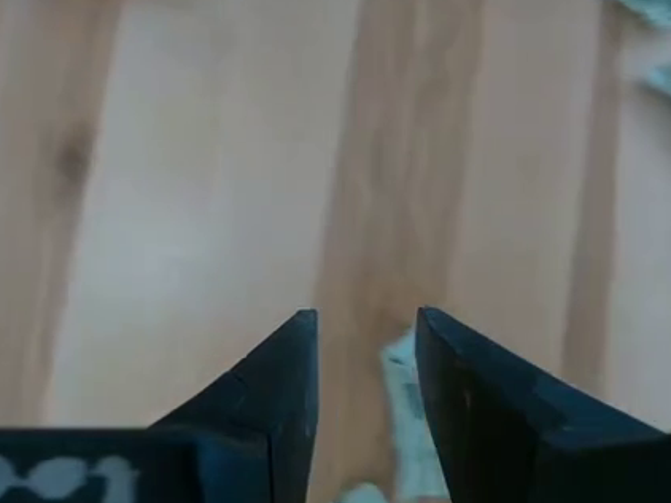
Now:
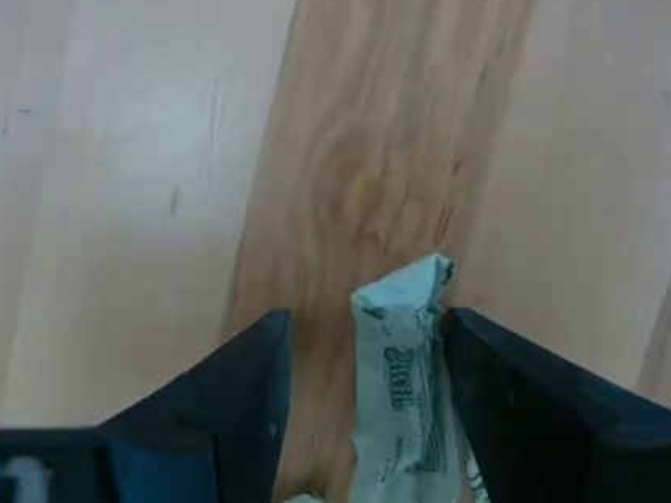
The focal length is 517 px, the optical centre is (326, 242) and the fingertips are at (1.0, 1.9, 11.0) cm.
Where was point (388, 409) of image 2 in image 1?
[413, 419]
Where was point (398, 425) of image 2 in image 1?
[420, 429]
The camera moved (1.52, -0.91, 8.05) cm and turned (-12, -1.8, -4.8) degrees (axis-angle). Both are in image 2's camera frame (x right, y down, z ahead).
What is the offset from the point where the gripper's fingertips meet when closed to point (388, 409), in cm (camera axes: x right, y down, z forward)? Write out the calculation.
In image 1: (413, 419)
Lens distortion: small
Corrected for the turn = (413, 419) rotated by (12, 1.8, 4.8) degrees = (415, 312)
Parallax in y = 312 - 409 = -97 px
Pixels from centre = 312 - 242 = 70 px
Depth = (focal length * move down - pixels from centre * move ahead) / parallax = (517 * (-0.91) - 70 * 8.05) / (-97) = (-470.47 - 563.5) / (-97) = -1033.97 / (-97) = 10.7 cm
Right of the camera = (x - centre x) * depth / focal length = (388 - 326) * 10.7 / 517 = 1.3 cm
Down from the camera = (y - centre y) * depth / focal length = (409 - 242) * 10.7 / 517 = 3.5 cm
Offset = (right, down, depth) - fingertips = (1.3, 3.5, 10.7) - (1.0, 1.9, 11.0) = (0.3, 1.6, -0.3) cm
Would closing now pinch that exact spot? maybe
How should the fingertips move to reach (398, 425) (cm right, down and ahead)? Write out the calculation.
In image 1: (420, 429)
Lens distortion: small
Corrected for the turn = (420, 429) rotated by (12, 1.8, 4.8) degrees = (421, 322)
Parallax in y = 322 - 425 = -103 px
Pixels from centre = 322 - 242 = 80 px
Depth = (focal length * move down - pixels from centre * move ahead) / parallax = (517 * (-0.91) - 80 * 8.05) / (-103) = (-470.47 - 644) / (-103) = -1114.47 / (-103) = 10.8 cm
Right of the camera = (x - centre x) * depth / focal length = (398 - 326) * 10.8 / 517 = 1.5 cm
Down from the camera = (y - centre y) * depth / focal length = (425 - 242) * 10.8 / 517 = 3.8 cm
Offset = (right, down, depth) - fingertips = (1.5, 3.8, 10.8) - (1.0, 1.9, 11.0) = (0.5, 1.9, -0.2) cm
Would closing now pinch that exact spot? maybe
